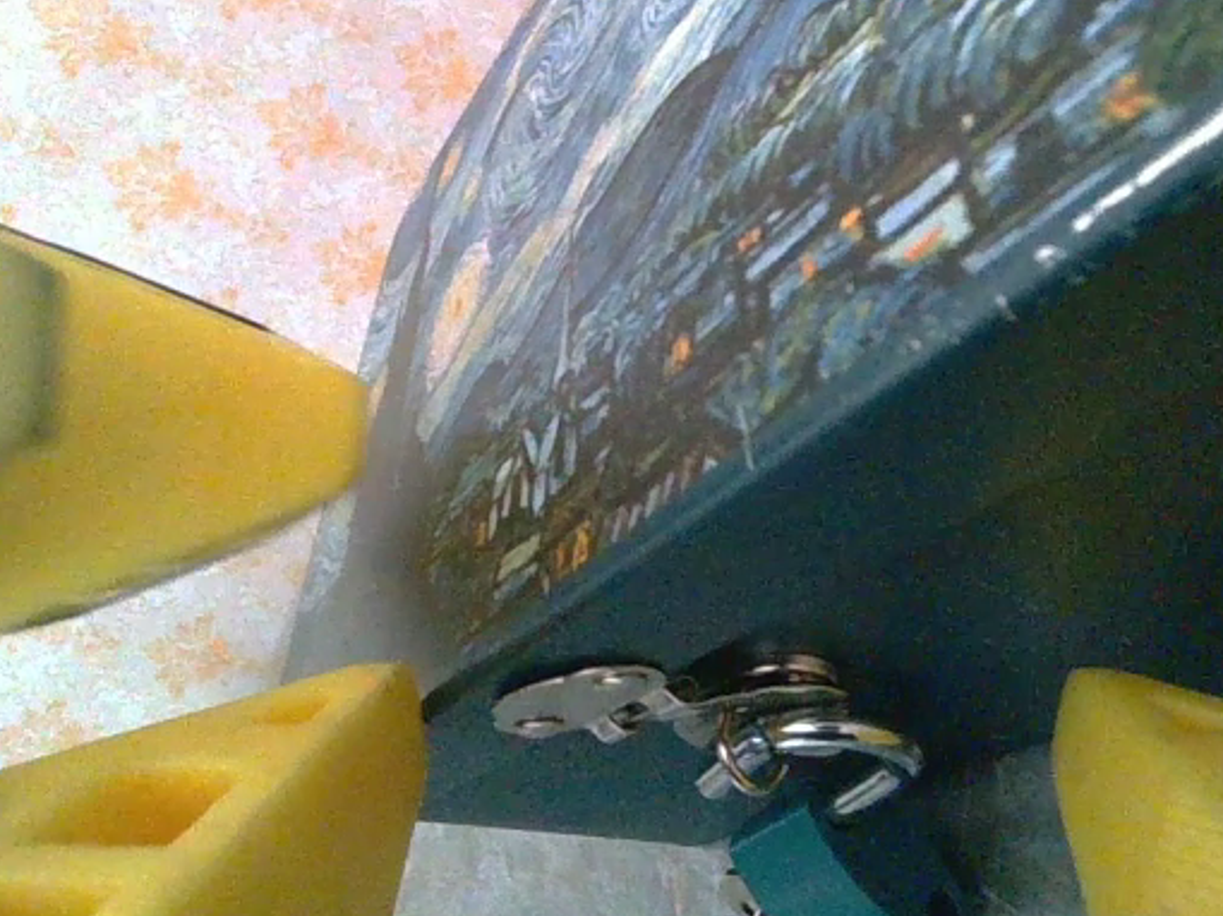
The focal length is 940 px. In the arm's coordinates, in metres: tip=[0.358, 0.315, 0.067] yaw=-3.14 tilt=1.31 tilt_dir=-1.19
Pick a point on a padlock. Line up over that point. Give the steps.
Padlock: pixel (840, 878)
Going straight down, the gripper lands at: (745, 711)
Error right in the picture ≈ -0.019 m (measured in the arm's xy plane; from this camera angle, the point appears right of the landing spot)
Error up in the picture ≈ -0.010 m
Picture right, in the arm's axes = (cos(yaw), sin(yaw)) = (cos(-3.14), sin(-3.14)) = (-1.000, -0.002)
Picture up, in the arm's axes = (-sin(yaw), cos(yaw)) = (0.002, -1.000)
Move = error right × picture right + error up × picture up = -0.019 × (-1.000, -0.002) + (-0.010) × (0.002, -1.000) = (0.019, 0.010) m
Goal = tip + move = (0.358, 0.315) + (0.019, 0.010) = (0.377, 0.325) m
Length of the move = √(0.019² + 0.010²) = 0.021 m
Already lined up (within 0.02 m)? 0.021 ≥ 0.02, so no
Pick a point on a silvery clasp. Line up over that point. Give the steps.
Silvery clasp: pixel (576, 703)
Going straight down, the gripper lands at: (745, 711)
Error right in the picture ≈ -0.005 m
Error up in the picture ≈ -0.001 m
Picture right, in the arm's axes = (cos(yaw), sin(yaw)) = (cos(-3.14), sin(-3.14)) = (-1.000, -0.002)
Picture up, in the arm's axes = (-sin(yaw), cos(yaw)) = (0.002, -1.000)
Move = error right × picture right + error up × picture up = -0.005 × (-1.000, -0.002) + (-0.001) × (0.002, -1.000) = (0.005, 0.001) m
Goal = tip + move = (0.358, 0.315) + (0.005, 0.001) = (0.363, 0.316) m
Length of the move = √(0.005² + 0.001²) = 0.005 m
Already lined up (within 0.02 m)? 0.005 < 0.02, so yes
